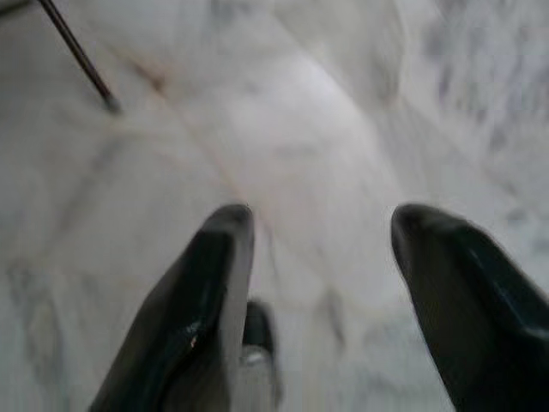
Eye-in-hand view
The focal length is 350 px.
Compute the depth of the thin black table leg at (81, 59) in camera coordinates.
Roughly 80.1 cm

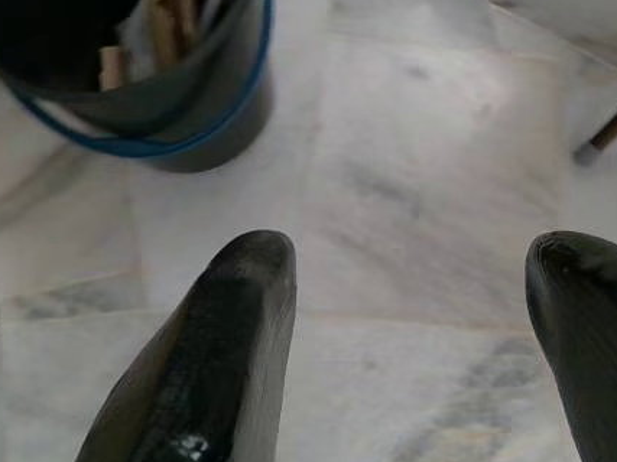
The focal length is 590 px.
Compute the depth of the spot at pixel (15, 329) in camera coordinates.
Roughly 76.2 cm

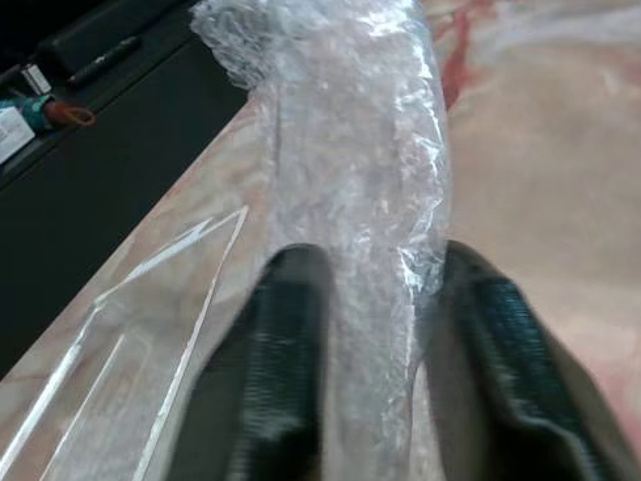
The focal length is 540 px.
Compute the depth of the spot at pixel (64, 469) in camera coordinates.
Roughly 19.8 cm

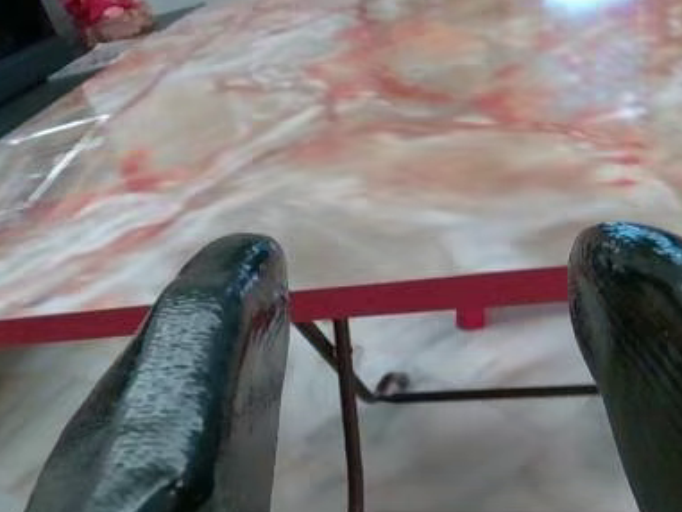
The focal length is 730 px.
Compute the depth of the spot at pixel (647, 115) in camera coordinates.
Roughly 39.2 cm

